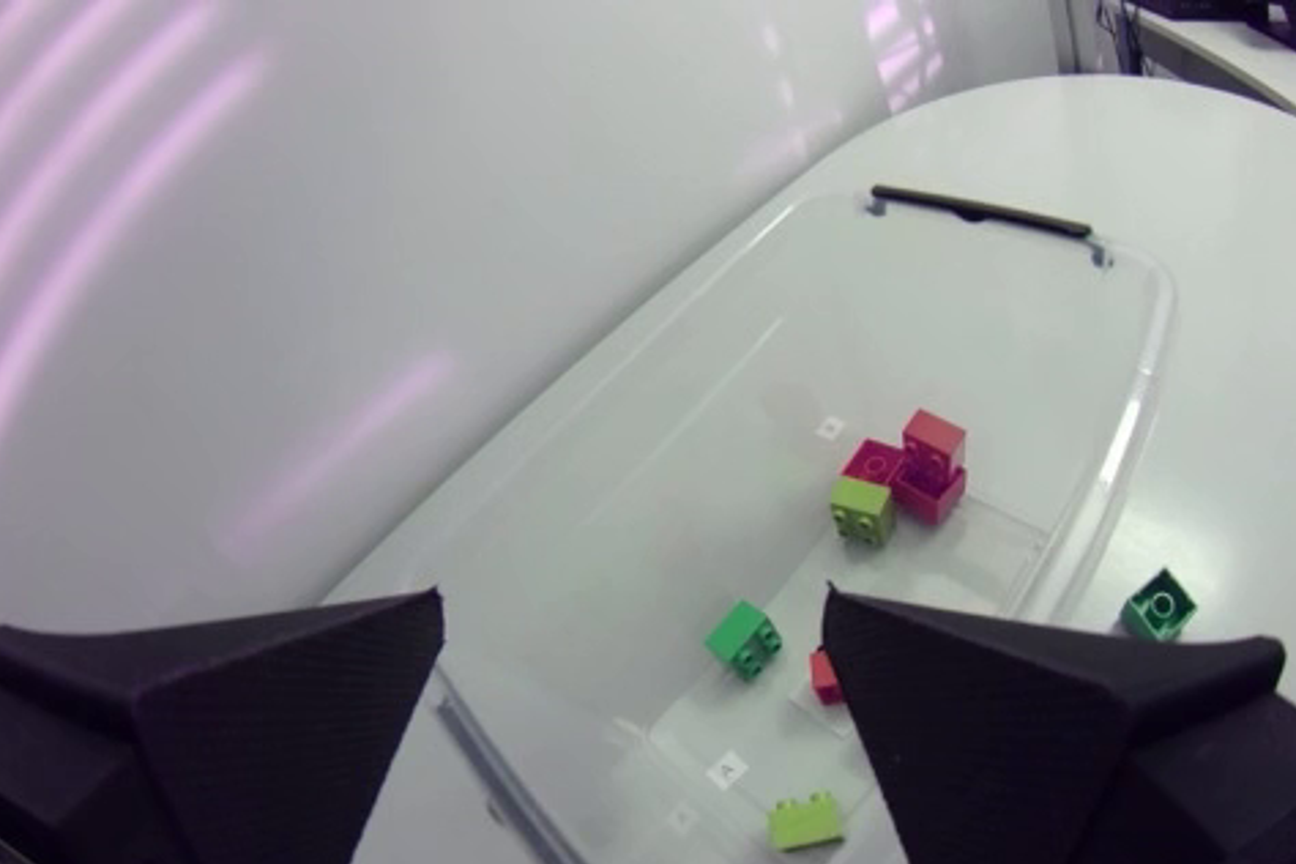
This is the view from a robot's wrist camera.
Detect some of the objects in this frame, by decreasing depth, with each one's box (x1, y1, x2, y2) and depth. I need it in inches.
- red toy brick: [842, 440, 905, 487]; 13.8 in
- lime green toy brick: [831, 476, 897, 547]; 12.6 in
- red toy brick: [891, 459, 968, 525]; 12.5 in
- lime green toy brick: [705, 602, 782, 681]; 11.9 in
- red toy brick: [902, 410, 965, 478]; 11.8 in
- red toy brick: [809, 648, 842, 705]; 10.7 in
- lime green toy brick: [768, 793, 845, 850]; 8.9 in

